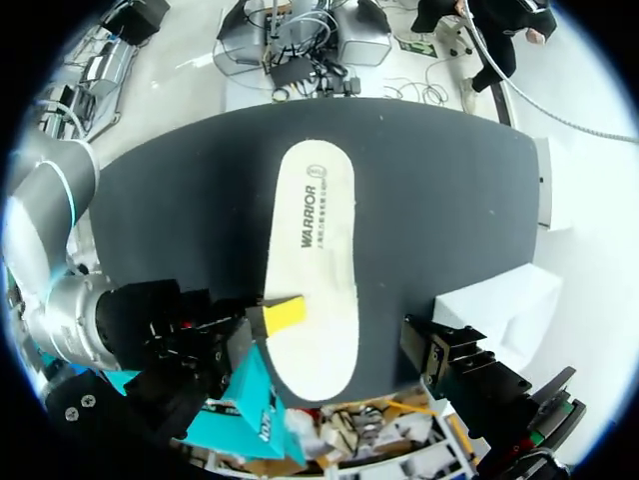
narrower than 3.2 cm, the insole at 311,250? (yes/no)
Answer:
No
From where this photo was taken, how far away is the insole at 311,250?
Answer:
Somewhere near 16.9 cm.
